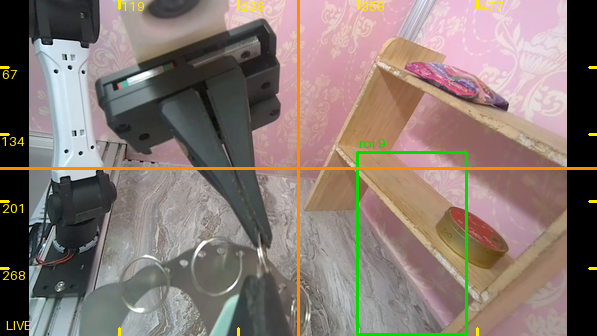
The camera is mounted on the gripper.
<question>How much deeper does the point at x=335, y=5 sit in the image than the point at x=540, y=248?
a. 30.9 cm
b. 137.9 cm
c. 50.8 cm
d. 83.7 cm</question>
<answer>a</answer>
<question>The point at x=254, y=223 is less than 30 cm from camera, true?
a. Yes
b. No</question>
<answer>a</answer>
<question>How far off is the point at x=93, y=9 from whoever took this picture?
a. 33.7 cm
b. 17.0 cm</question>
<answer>a</answer>
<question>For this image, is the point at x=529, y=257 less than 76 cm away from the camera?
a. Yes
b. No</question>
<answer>a</answer>
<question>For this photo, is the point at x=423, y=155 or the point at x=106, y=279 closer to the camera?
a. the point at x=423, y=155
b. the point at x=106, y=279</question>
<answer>b</answer>
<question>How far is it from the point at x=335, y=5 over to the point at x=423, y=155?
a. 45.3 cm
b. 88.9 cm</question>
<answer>a</answer>
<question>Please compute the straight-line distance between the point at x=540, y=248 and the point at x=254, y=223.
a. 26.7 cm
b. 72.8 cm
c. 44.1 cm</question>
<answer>c</answer>
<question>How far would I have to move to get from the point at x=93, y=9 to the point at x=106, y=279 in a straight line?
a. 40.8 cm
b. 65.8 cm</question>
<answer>a</answer>
